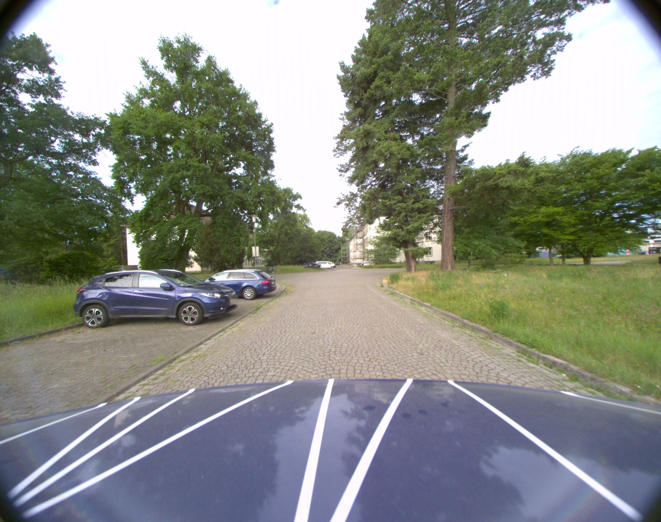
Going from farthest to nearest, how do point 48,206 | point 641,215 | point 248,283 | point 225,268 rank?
point 225,268, point 641,215, point 48,206, point 248,283

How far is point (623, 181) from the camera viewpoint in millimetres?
20913

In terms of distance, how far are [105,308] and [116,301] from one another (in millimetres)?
309

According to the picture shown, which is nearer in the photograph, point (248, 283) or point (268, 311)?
point (268, 311)

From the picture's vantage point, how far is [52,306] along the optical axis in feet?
23.4

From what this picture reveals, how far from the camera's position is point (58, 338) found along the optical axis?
19.8 ft

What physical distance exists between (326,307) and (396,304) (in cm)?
286

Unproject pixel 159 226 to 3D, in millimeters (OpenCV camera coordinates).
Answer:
(-18782, -4082, 25285)

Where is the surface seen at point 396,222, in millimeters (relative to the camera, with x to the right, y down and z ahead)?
(5056, -3201, 18224)

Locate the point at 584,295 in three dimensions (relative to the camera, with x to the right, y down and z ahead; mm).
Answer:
(6906, 874, 6344)

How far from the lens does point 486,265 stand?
68.2 ft

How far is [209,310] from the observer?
6446 mm

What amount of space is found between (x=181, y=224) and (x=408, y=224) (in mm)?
21205

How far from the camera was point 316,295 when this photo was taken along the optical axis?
497 inches

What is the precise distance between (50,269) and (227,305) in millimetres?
27554

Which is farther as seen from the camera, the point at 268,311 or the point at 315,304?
the point at 315,304

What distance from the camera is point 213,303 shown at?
662cm

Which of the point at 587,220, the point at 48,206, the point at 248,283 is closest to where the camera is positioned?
the point at 248,283

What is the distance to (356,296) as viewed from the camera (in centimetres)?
1150

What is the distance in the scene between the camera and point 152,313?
20.9ft

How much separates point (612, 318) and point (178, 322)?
10442 mm

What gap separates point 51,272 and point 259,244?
3855cm

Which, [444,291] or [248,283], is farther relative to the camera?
[248,283]
